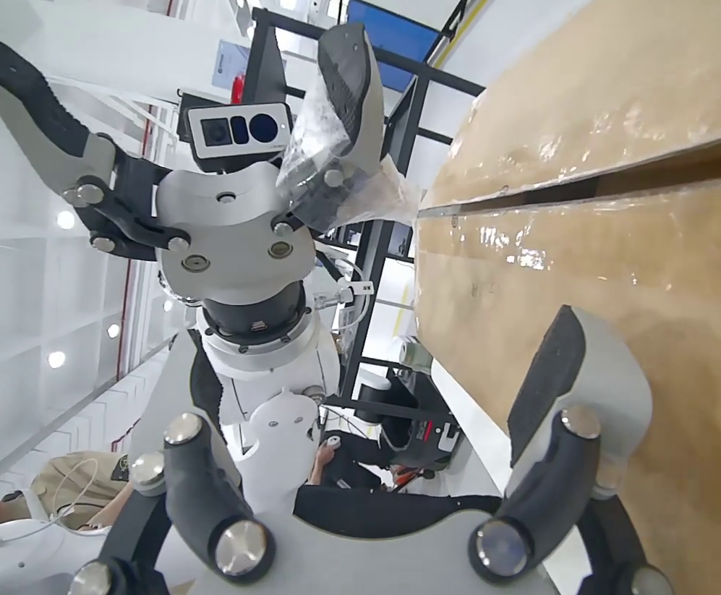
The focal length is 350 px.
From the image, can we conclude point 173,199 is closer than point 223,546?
No

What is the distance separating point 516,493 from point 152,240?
0.156 meters

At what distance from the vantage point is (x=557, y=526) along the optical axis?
0.198 feet

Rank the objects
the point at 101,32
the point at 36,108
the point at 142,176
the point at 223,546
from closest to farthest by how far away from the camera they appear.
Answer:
1. the point at 223,546
2. the point at 36,108
3. the point at 142,176
4. the point at 101,32

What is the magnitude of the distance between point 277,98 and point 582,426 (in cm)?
95.9

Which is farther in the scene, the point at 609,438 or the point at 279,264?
the point at 279,264

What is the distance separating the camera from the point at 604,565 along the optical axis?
2.61 inches

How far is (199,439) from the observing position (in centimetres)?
7.5

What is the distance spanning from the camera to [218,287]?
175 millimetres

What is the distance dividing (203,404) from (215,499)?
0.097 feet

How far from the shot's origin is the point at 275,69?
764 millimetres

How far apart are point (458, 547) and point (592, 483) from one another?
28mm

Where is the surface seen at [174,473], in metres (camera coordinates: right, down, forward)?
(-0.036, 0.034, 0.071)

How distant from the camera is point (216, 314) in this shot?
204 mm

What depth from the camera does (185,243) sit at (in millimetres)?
155

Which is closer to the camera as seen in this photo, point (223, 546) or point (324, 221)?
point (223, 546)

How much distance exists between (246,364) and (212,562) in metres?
0.186

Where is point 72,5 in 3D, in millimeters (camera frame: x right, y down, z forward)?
(-2518, -2528, 2894)

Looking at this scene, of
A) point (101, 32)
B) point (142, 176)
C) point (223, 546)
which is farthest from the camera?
point (101, 32)

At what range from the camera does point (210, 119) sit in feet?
0.721

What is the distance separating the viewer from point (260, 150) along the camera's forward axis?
0.720ft

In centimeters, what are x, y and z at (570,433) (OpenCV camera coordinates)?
(4.1, 2.7, 6.5)

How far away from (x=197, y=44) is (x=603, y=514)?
3970mm
